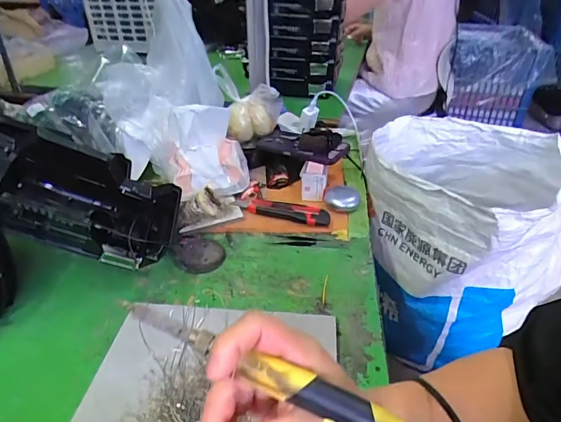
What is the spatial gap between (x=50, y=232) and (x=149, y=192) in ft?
0.48

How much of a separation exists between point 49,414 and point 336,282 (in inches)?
14.20

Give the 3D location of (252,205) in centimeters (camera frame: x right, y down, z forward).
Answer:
(-4.8, -0.9, 70.4)

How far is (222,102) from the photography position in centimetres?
86.0

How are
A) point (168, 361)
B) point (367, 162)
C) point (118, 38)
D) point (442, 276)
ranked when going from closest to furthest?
point (168, 361) → point (442, 276) → point (367, 162) → point (118, 38)

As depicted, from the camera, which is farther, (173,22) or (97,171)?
(173,22)

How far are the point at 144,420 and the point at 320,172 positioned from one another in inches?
17.88

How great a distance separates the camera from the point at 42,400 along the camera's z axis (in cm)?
43.0

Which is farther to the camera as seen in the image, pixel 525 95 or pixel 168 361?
pixel 525 95

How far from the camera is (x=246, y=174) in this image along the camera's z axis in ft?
2.38

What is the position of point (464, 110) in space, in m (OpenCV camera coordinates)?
(0.940, -0.510, 2.093)

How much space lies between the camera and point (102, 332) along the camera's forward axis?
49.9 cm

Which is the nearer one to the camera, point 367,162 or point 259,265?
point 259,265

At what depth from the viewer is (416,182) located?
665mm

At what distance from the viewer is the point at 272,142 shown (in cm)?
79.0

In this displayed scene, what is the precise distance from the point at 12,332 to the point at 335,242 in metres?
0.45

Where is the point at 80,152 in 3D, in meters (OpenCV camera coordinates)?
(-0.263, -0.077, 0.539)

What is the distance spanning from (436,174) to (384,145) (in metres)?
0.17

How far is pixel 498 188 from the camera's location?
0.87 metres

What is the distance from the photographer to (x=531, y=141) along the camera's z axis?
2.595 ft

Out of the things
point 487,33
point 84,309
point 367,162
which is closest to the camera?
point 84,309

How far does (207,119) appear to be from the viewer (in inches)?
27.62

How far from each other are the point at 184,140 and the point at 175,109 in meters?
0.06
